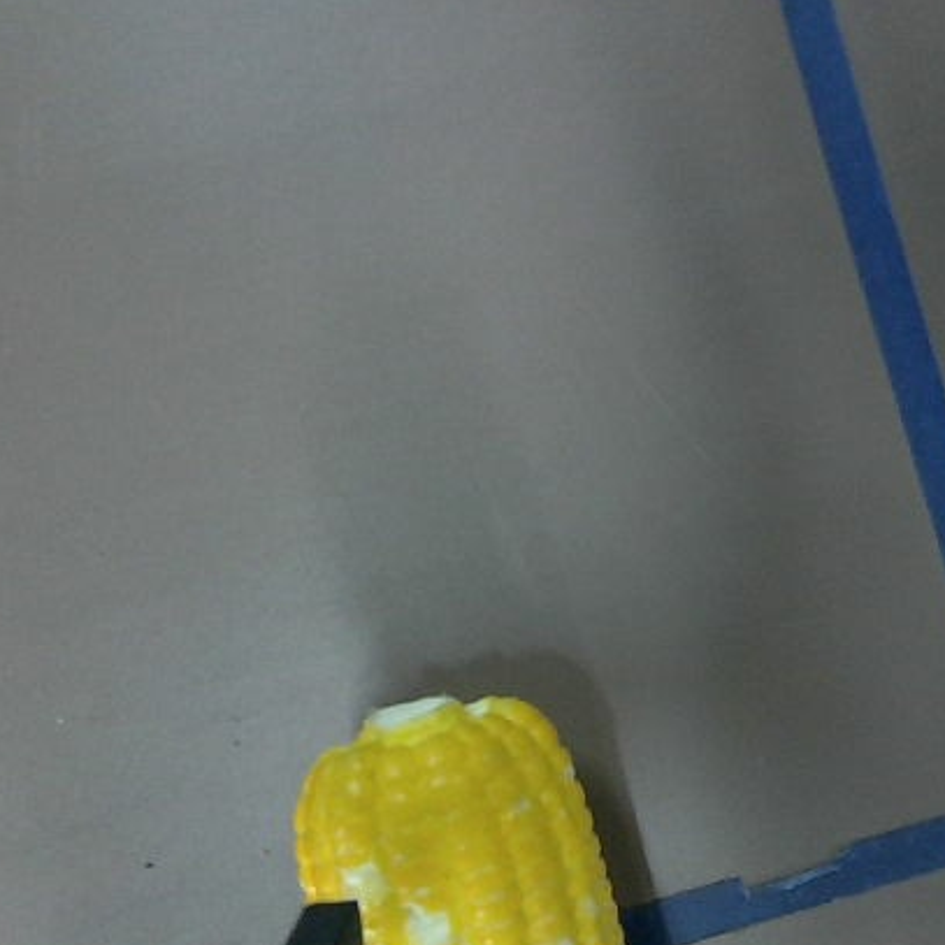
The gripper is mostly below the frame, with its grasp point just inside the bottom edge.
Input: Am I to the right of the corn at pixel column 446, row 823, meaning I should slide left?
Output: yes
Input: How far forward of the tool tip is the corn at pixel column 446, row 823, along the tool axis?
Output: about 16 mm
